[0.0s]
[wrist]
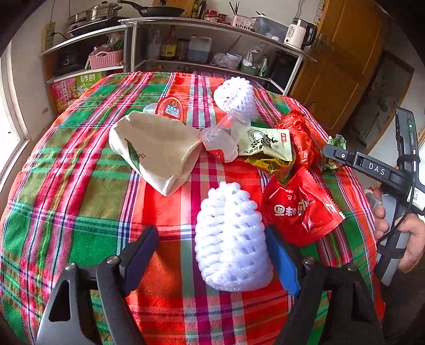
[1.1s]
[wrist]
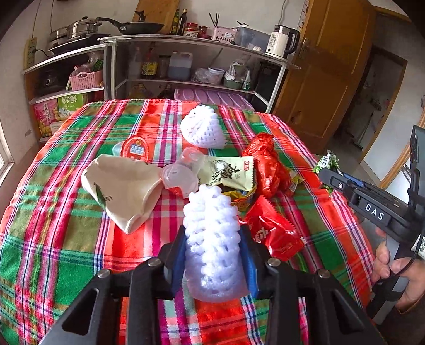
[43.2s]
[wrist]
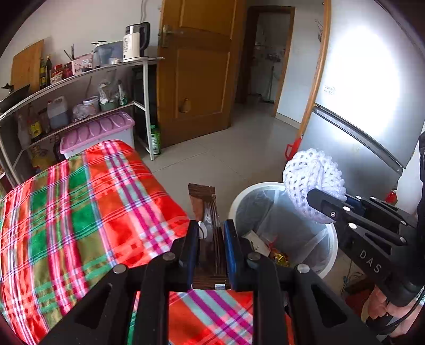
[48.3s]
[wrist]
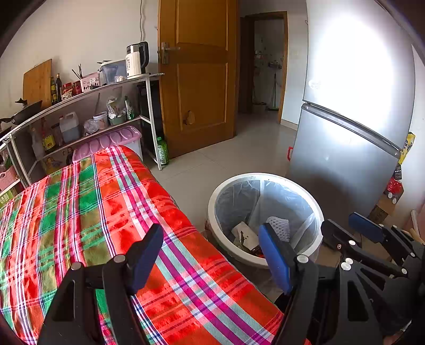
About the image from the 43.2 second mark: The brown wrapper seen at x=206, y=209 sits 12.7 cm from the camera.
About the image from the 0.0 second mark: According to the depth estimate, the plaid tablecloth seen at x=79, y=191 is 11.9 cm from the camera.
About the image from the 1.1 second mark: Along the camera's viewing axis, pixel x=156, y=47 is 92.5 cm out.
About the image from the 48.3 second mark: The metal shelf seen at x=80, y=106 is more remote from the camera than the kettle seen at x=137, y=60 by 20.4 cm.
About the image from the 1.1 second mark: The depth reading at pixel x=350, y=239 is 19.3 cm.
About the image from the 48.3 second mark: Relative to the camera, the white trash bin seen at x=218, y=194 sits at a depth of 33.5 cm.
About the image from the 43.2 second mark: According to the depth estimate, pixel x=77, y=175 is 25.6 cm from the camera.
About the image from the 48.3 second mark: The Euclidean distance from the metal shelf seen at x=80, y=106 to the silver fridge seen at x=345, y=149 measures 168.8 cm.
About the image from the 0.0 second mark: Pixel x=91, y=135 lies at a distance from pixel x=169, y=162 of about 12.8 cm.
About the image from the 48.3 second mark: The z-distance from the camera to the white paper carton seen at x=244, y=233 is 40.6 cm.
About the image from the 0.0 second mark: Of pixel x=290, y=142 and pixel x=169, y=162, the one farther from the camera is pixel x=290, y=142.
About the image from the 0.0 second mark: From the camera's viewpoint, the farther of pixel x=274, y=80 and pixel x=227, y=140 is pixel x=274, y=80.
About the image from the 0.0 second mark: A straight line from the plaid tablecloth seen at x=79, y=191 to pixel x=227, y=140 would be 16.5 cm long.
